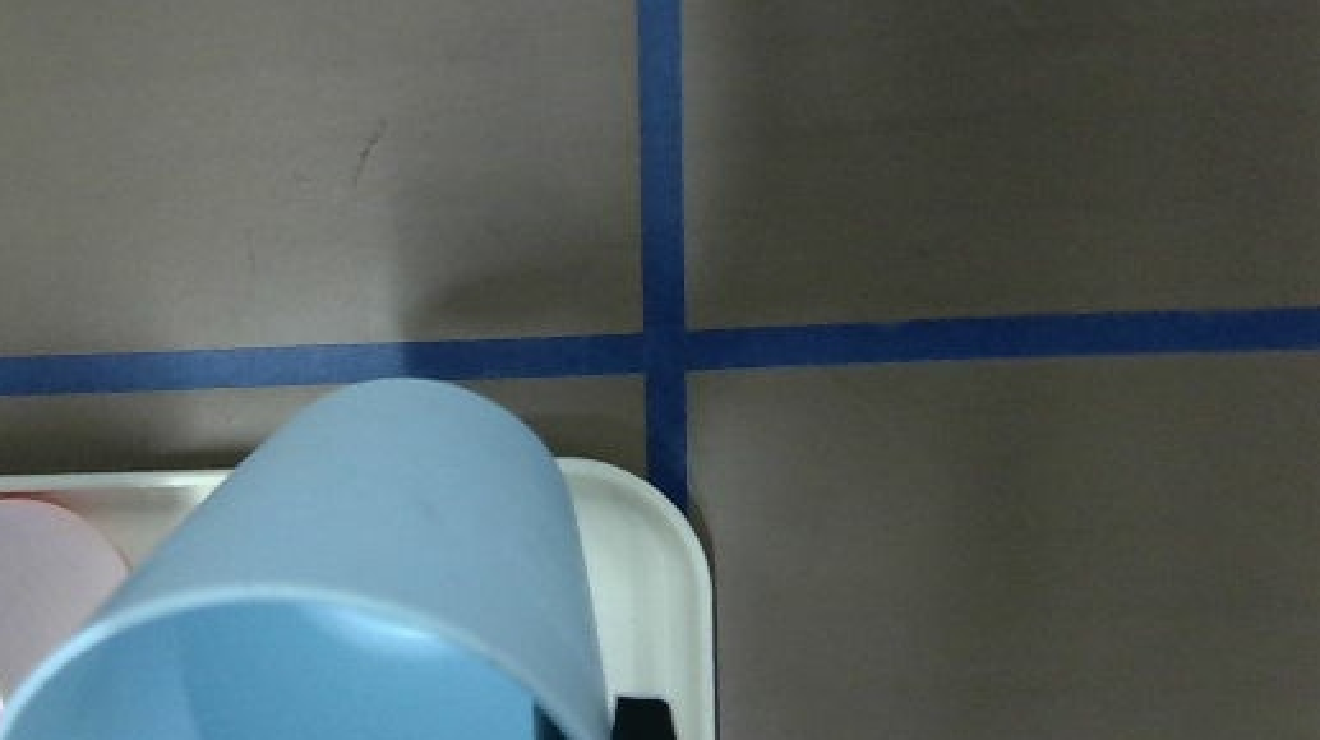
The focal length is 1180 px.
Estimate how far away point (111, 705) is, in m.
0.168
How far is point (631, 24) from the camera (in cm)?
29.4
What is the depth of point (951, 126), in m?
0.295
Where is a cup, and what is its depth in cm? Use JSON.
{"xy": [302, 697], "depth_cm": 20.1}
